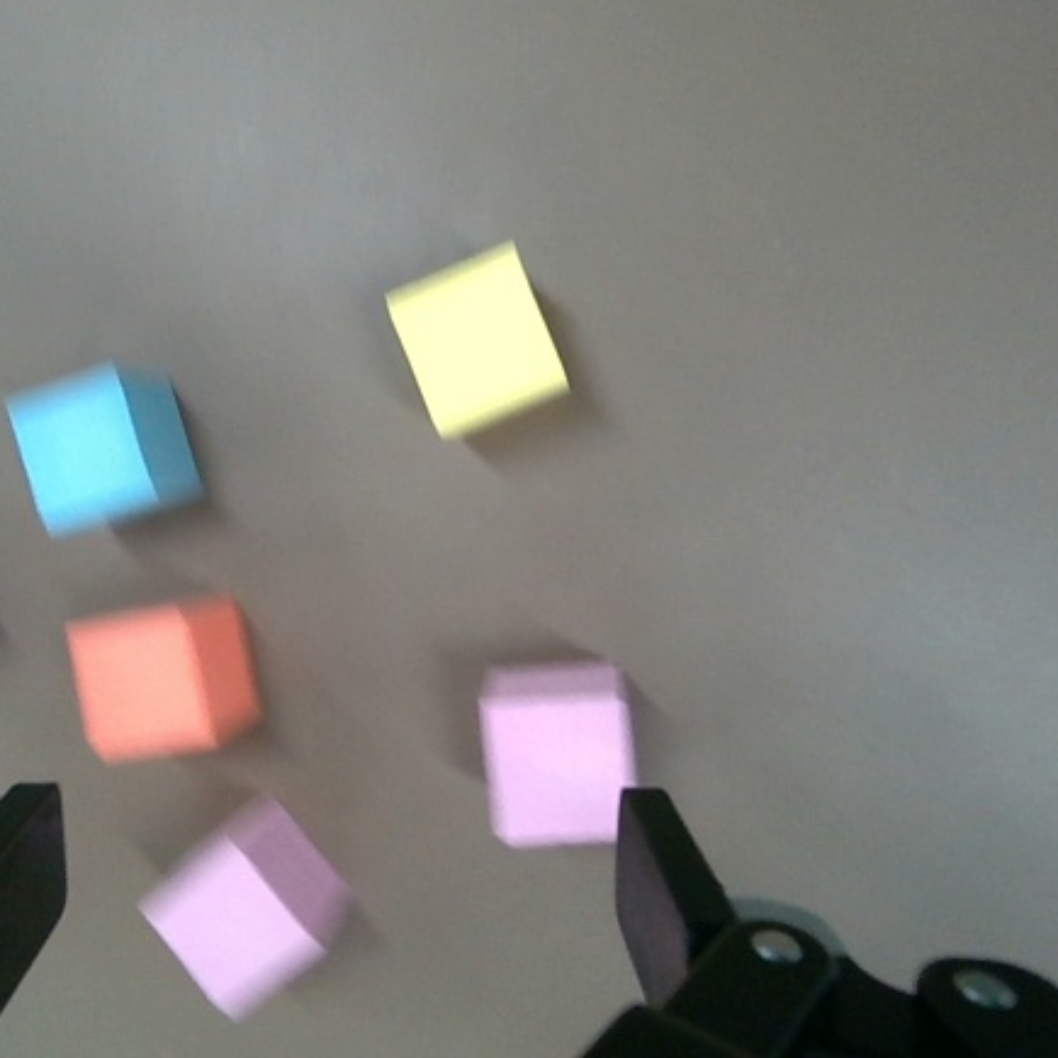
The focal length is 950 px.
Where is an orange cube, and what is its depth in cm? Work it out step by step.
Position in the image: (161, 674)
Endpoints: (80, 697), (256, 664)
Size in pixels = √((256 − 80)² + (697 − 664)²) = 179 px
Actual size ≈ 9.0 cm
Depth = focal length × actual size ÷ size in pixels = 950 × 9.0 ÷ 179 = 47.8 cm
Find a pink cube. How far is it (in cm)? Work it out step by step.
Position in the image: (246, 908)
Endpoints: (183, 965), (320, 852)
Size in pixels = √((320 − 183)² + (965 − 852)²) = 178 px
Actual size ≈ 8.3 cm
Depth = focal length × actual size ÷ size in pixels = 950 × 8.3 ÷ 178 = 44.3 cm
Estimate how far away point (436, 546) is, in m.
0.476
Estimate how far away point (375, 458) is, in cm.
48.0
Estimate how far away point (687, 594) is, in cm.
45.4
